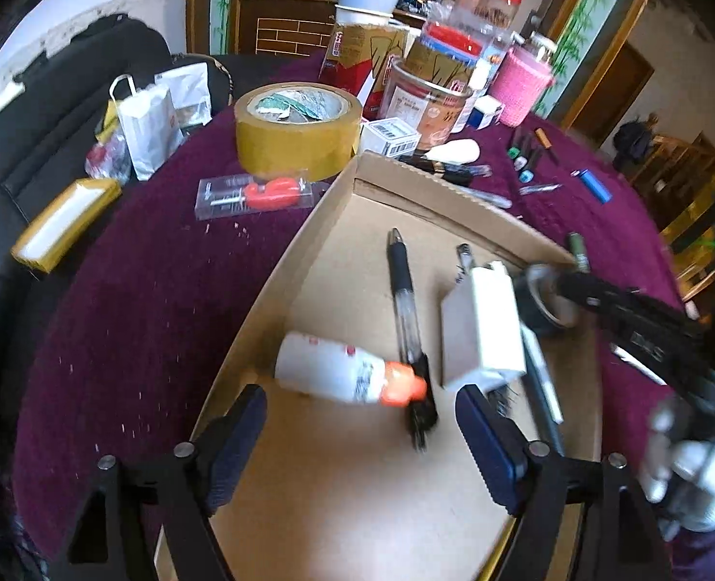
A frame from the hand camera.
| the spot at (547, 341) camera distance | 19.4 cm. |
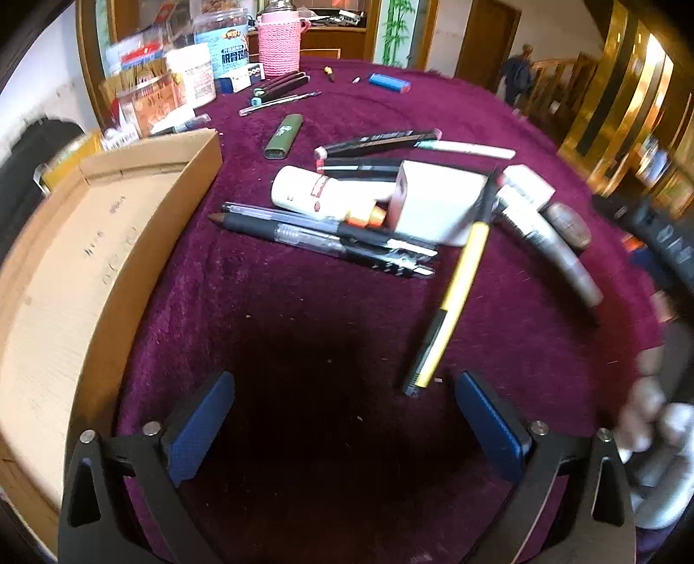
| the spot at (573, 272) camera distance | 15.3 cm. |
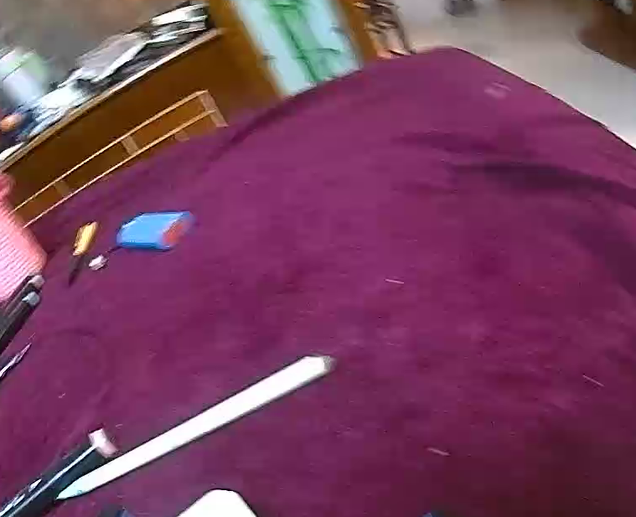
| the spot at (218, 431) camera distance | 21.1 cm. |
